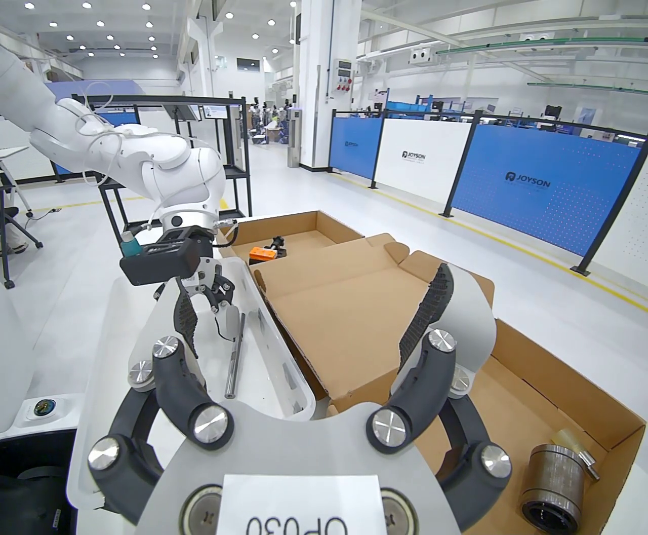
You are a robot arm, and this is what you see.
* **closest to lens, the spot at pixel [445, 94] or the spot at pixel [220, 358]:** The spot at pixel [220, 358].
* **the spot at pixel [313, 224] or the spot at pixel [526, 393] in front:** The spot at pixel [526, 393].
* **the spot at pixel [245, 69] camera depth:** 5.5 m.
